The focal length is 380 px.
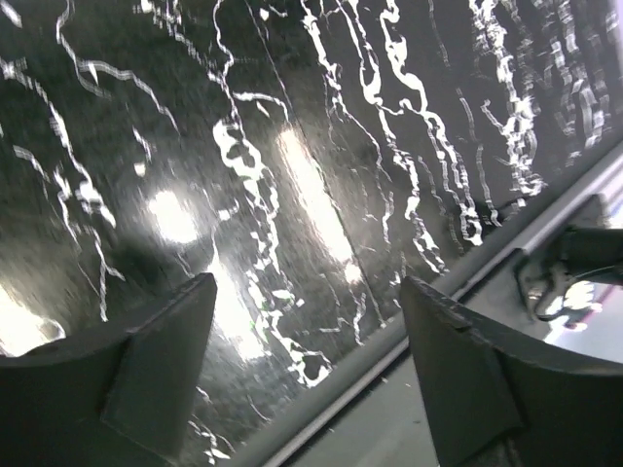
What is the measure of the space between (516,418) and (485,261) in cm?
36.4

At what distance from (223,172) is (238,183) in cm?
1.2

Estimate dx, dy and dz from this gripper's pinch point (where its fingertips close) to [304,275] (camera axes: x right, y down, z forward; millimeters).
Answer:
(-5, 10, 134)

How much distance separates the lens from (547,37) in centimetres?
42.8

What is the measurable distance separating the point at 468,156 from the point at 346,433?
0.277 m

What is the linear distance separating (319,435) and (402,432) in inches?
3.42

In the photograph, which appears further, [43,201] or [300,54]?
[300,54]

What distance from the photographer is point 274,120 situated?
0.873 ft

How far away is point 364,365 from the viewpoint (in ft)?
1.040

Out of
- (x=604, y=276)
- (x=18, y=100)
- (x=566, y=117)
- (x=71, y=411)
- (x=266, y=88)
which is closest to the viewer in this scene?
(x=71, y=411)

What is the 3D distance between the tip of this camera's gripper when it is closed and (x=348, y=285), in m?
0.159

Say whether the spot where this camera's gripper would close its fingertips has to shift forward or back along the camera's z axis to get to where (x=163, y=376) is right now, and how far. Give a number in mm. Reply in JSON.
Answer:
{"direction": "back", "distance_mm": 50}

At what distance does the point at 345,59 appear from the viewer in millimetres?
293

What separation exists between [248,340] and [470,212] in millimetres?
249

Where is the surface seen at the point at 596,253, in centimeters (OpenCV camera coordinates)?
(30.6, 1.8, 40.5)

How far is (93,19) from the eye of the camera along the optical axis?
20.9 cm

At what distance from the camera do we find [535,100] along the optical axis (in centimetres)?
42.2

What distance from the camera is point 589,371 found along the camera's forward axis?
61 mm

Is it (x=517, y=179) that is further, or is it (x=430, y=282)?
(x=517, y=179)

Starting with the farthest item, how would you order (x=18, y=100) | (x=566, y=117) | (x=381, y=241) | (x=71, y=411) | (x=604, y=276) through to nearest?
1. (x=566, y=117)
2. (x=604, y=276)
3. (x=381, y=241)
4. (x=18, y=100)
5. (x=71, y=411)

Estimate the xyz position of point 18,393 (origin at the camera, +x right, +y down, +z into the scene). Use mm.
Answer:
(-41, 22, 52)

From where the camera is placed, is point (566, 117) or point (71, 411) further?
point (566, 117)

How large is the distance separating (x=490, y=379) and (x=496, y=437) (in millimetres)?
11

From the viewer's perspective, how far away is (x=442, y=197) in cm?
35.3

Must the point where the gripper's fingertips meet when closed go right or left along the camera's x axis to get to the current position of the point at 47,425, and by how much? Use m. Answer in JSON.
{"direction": "left", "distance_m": 0.040}

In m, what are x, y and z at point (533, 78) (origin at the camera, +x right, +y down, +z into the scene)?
(0.246, -0.177, 0.418)

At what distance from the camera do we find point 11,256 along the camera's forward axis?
0.641 feet
